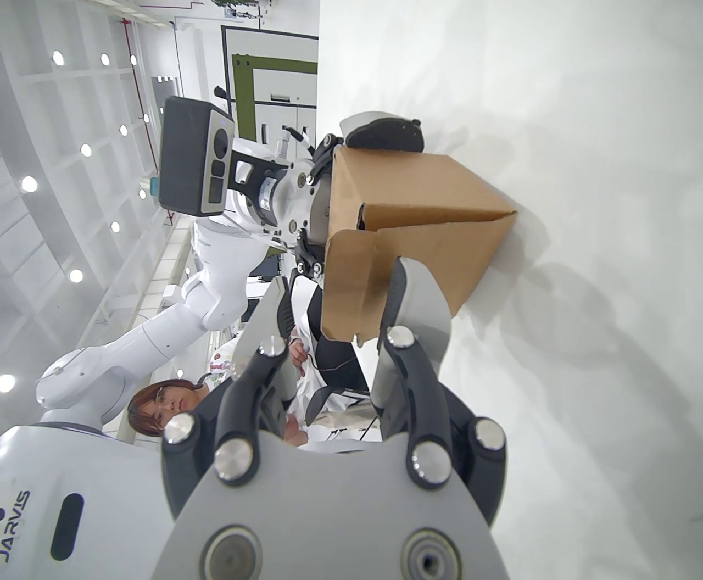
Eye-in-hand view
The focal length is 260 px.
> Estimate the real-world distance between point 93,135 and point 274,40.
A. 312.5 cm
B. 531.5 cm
B
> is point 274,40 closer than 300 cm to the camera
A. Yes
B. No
A
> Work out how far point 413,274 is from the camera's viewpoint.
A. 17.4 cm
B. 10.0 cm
B
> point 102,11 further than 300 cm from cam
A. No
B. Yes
B
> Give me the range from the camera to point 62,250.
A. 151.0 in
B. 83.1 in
A
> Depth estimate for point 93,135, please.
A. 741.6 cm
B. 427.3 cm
B
